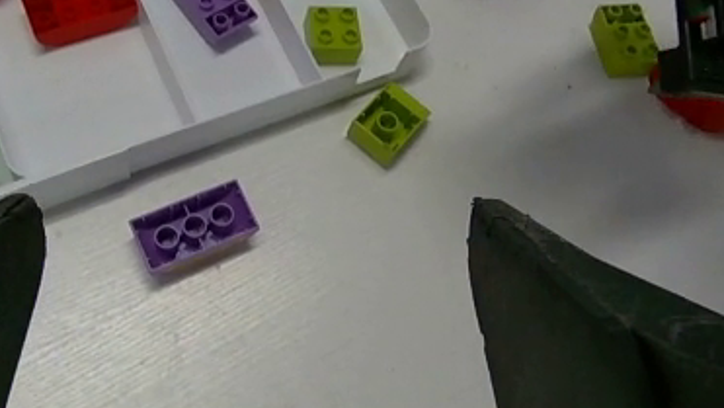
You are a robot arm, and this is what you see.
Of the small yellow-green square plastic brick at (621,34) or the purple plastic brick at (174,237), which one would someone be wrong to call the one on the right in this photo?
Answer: the purple plastic brick
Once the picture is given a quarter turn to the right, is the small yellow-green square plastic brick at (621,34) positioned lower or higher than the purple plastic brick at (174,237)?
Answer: lower
